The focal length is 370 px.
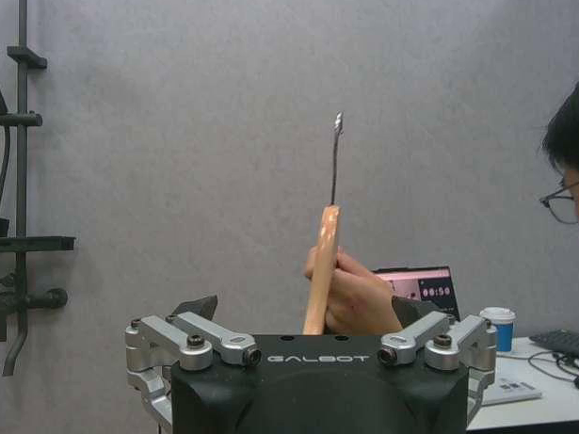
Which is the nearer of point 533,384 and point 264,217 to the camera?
point 533,384

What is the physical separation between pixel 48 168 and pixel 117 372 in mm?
651

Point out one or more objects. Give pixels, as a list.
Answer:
- light tan wooden hanger (320, 266)

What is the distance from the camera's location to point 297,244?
1.169 metres

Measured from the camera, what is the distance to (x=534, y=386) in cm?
81.7

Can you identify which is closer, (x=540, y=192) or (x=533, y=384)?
(x=533, y=384)

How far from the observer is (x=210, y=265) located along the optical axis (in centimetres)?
113.8

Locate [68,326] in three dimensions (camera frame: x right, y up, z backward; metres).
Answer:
(-0.658, -0.325, -1.086)

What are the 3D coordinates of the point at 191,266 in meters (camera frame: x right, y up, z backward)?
(-0.300, -0.154, -1.132)

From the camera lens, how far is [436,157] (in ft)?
4.055

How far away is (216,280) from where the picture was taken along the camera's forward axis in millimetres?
1137

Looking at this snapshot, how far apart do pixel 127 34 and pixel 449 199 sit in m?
1.171

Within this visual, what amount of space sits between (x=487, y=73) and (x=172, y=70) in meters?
1.061

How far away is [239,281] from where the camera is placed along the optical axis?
1144 millimetres

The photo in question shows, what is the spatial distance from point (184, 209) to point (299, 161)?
391mm

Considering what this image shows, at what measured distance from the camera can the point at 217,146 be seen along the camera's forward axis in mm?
1165

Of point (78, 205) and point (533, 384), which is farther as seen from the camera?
point (78, 205)

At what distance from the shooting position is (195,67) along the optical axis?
117.3cm
